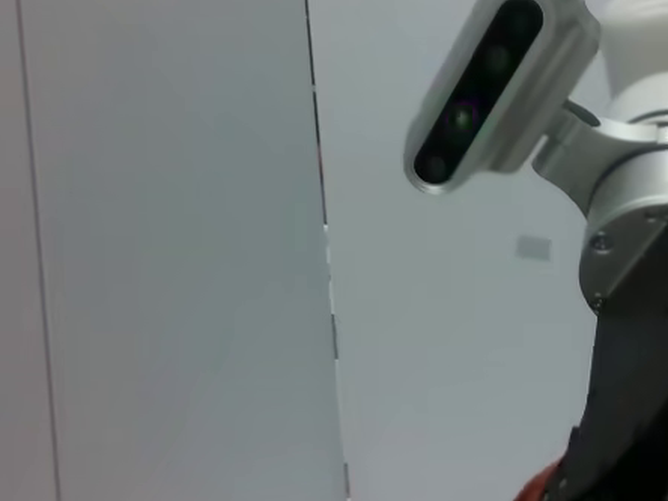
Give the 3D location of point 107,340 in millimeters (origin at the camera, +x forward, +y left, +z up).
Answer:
(579, 143, -57)

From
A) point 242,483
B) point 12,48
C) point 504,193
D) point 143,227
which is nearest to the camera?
point 12,48

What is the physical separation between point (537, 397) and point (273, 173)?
1.029 feet

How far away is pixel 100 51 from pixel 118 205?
0.331 ft

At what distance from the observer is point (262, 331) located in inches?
30.36

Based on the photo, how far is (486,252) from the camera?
85.1 cm

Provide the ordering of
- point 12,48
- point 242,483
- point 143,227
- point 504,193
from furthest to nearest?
point 504,193 > point 242,483 > point 143,227 > point 12,48

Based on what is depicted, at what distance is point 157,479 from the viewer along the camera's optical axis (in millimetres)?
616

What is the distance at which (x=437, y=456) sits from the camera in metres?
0.876

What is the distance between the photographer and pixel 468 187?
0.854m

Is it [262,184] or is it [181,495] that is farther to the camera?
[262,184]

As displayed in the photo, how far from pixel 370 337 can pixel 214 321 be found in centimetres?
23.7

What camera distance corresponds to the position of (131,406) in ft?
1.959

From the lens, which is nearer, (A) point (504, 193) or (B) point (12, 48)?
(B) point (12, 48)

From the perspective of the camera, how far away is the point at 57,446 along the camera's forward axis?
53.2 cm

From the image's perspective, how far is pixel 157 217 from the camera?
63.9 cm

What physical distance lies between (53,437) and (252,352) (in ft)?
0.789

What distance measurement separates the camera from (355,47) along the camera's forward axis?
88.8cm

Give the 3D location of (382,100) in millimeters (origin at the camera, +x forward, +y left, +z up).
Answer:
(881, -47, 145)

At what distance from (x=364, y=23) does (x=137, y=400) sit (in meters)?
0.453

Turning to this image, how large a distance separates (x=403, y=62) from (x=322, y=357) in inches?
11.50

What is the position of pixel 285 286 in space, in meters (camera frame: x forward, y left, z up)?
(0.816, 0.044, -0.032)

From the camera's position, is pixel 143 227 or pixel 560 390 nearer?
pixel 143 227
